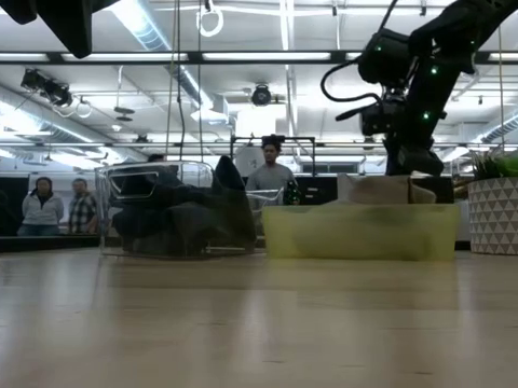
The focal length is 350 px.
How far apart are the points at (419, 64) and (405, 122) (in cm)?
7.9
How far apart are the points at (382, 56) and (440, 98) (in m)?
0.100
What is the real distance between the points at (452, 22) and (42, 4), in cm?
43.8
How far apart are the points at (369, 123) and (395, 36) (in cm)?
13.9
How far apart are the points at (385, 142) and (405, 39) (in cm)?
15.2
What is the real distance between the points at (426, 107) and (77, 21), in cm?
41.0
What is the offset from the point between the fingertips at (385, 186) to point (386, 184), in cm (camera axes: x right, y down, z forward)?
-0.1, -0.3, -0.9
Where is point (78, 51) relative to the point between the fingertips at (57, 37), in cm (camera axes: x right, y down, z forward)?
-0.1, -0.1, 2.3
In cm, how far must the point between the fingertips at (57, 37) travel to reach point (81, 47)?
2.3
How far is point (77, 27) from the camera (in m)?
0.247
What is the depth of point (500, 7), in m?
0.448
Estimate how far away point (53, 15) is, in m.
0.250
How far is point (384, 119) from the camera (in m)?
0.482
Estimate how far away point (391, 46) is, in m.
0.491
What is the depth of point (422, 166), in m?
0.459
